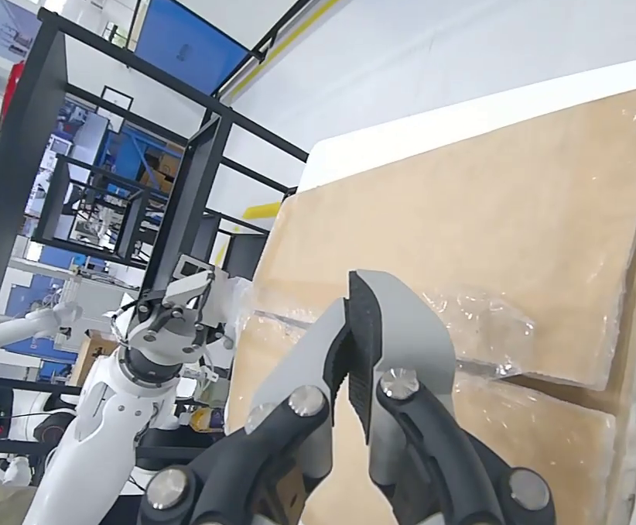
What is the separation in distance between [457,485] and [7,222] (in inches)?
39.74

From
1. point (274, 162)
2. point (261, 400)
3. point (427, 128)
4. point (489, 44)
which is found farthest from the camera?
point (274, 162)

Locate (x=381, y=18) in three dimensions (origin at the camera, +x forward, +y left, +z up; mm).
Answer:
(1903, -312, 1247)

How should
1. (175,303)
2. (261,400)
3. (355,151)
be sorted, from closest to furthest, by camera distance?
(261,400) → (175,303) → (355,151)

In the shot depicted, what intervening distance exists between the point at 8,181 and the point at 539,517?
0.92 metres

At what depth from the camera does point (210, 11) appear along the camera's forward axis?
2.90 metres

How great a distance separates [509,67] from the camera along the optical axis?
3.727ft

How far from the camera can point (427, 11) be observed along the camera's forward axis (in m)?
1.60

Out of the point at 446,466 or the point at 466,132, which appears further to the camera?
the point at 466,132

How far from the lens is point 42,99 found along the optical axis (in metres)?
0.77

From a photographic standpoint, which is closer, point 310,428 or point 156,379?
point 310,428

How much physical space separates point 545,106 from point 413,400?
390 mm

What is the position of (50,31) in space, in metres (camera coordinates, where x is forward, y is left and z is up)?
(0.680, 0.462, 0.396)

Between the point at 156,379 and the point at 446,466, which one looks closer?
the point at 446,466

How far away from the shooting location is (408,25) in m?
1.69

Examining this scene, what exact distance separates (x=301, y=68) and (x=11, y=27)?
2.31 metres

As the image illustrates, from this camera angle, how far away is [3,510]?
713 mm

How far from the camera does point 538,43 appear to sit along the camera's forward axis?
3.503 feet

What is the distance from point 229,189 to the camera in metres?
3.06

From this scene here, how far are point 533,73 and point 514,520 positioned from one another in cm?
132.2

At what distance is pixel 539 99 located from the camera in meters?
0.36

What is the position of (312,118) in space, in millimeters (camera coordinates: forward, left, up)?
(2211, 42, 820)

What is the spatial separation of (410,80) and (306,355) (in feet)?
5.55
